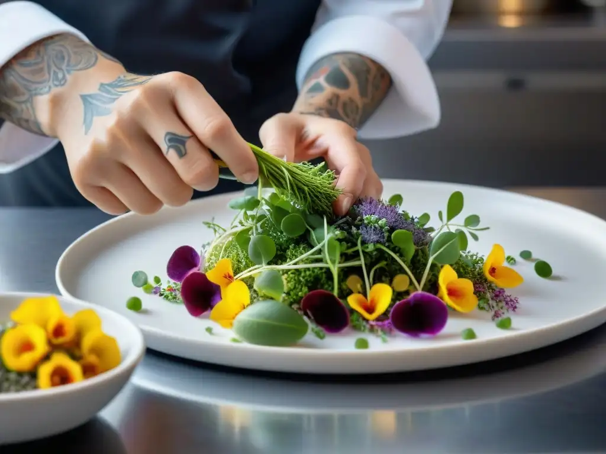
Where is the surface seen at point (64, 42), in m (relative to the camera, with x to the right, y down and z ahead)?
(-0.30, -0.23, 0.98)

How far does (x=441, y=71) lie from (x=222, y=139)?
5.55 feet

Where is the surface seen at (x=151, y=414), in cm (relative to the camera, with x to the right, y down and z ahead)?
(-11, 14, 59)

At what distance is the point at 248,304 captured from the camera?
73 centimetres

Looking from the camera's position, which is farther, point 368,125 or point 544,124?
point 544,124

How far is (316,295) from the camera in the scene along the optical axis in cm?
70

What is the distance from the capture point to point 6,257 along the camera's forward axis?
100cm

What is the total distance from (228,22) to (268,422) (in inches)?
36.1

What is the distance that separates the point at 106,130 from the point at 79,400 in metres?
0.35

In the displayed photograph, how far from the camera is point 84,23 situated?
127cm

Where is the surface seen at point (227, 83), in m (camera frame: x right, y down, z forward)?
(-0.13, -0.25, 1.35)

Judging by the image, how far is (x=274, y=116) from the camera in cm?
102

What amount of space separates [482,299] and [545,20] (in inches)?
72.1

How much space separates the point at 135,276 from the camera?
32.1 inches

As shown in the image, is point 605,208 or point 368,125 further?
point 368,125

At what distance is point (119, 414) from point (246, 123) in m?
0.90

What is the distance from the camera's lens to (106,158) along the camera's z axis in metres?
0.78

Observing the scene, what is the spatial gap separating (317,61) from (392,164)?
4.05 feet

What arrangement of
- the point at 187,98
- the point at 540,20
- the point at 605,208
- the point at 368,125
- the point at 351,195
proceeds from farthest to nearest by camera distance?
the point at 540,20, the point at 368,125, the point at 605,208, the point at 351,195, the point at 187,98

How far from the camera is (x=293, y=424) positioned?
0.57 m

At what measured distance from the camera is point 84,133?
0.82 meters

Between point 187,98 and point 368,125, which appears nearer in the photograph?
point 187,98

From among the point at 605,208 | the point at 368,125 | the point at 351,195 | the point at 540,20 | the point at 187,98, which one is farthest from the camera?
the point at 540,20
